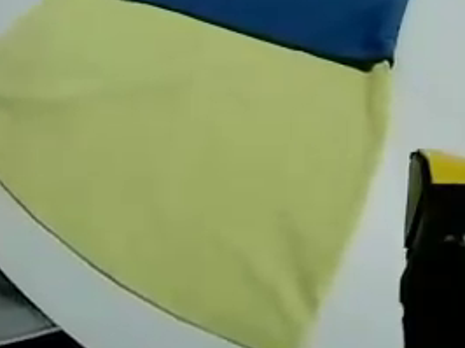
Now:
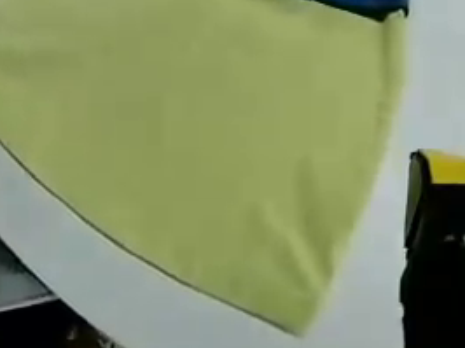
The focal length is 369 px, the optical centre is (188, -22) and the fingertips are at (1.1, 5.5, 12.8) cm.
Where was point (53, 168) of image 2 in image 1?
[52, 208]
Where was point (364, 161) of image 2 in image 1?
[347, 209]
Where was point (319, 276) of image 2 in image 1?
[305, 309]
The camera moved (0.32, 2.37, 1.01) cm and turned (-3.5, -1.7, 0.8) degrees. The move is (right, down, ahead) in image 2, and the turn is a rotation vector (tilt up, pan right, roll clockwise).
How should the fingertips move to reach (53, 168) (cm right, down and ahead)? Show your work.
Same point in image 1: (52, 208)
Lens distortion: too large to triangulate
Depth ≈ 21.0 cm
Right of the camera ≈ -8.9 cm
Down from the camera ≈ 12.6 cm
From the fingertips = (right, down, depth) - fingertips = (-8.9, 12.6, 21.0) - (1.1, 5.5, 12.8) = (-10.0, 7.1, 8.2) cm
Between the fingers? no
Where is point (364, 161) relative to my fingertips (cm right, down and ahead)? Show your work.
Same point in image 1: (347, 209)
Lens distortion: too large to triangulate
Depth ≈ 18.7 cm
Right of the camera ≈ 10.8 cm
Down from the camera ≈ 11.2 cm
From the fingertips = (right, down, depth) - fingertips = (10.8, 11.2, 18.7) - (1.1, 5.5, 12.8) = (9.7, 5.7, 5.9) cm
Between the fingers? no
